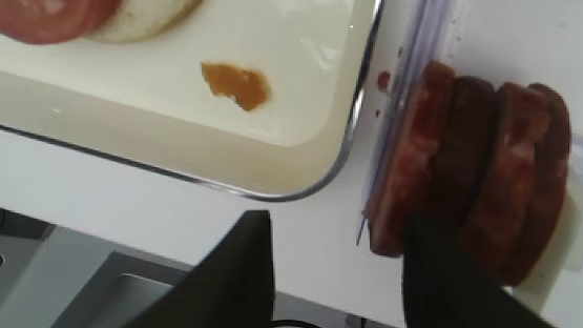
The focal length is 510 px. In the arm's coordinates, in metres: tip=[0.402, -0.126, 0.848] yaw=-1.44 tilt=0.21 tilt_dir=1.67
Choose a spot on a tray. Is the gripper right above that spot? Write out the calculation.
Tray: pixel (290, 7)
Where the gripper would land: (381, 122)
Offset right in the image ≈ -0.033 m
Offset up in the image ≈ 0.042 m
Image right, in the arm's axes = (cos(yaw), sin(yaw)) = (cos(-1.44), sin(-1.44)) = (0.130, -0.991)
Image up, in the arm's axes = (-sin(yaw), cos(yaw)) = (0.991, 0.130)
Move = offset right * image right + offset up * image up = -0.033 * (0.130, -0.991) + 0.042 * (0.991, 0.130) = (0.037, 0.038) m
Goal = tip + move = (0.402, -0.126) + (0.037, 0.038) = (0.439, -0.088) m
Distance to move = sqrt(0.037^2 + 0.038^2) = 0.053 m
Lined up (within 0.02 m)? 0.053 >= 0.02, so no
